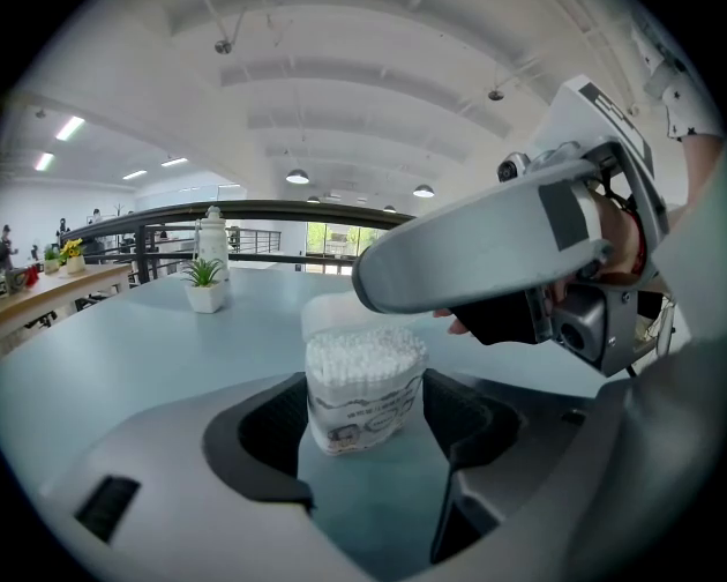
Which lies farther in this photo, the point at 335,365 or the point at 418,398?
the point at 418,398

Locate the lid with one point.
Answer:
[332,314]

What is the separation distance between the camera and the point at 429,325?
300 millimetres

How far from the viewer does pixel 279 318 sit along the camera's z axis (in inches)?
10.37

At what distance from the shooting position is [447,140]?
3.25 metres

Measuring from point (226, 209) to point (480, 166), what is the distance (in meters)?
5.72

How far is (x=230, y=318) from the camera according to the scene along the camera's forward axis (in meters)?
0.24

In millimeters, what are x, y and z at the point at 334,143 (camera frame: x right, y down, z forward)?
(-800, -3947, 3832)

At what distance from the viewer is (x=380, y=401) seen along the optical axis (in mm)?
79

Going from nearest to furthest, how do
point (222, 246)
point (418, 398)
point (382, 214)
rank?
1. point (418, 398)
2. point (222, 246)
3. point (382, 214)

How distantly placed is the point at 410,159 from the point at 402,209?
95.92 inches

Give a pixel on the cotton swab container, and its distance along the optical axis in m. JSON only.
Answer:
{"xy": [362, 388], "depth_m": 0.073}

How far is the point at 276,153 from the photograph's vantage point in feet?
13.25

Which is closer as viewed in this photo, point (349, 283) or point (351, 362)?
point (351, 362)

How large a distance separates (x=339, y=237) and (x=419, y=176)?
11.814ft

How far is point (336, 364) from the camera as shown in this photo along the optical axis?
78mm

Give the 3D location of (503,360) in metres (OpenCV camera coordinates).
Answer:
(0.201, 0.101, 0.200)

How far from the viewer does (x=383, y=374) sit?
77 millimetres

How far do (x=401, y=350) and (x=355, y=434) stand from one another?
5.6 centimetres
